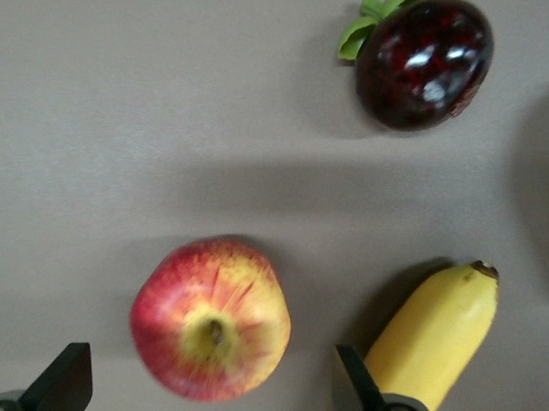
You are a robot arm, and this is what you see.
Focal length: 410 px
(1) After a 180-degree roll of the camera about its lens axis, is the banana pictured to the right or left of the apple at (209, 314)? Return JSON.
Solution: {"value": "left"}
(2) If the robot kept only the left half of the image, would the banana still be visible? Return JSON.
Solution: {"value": "no"}
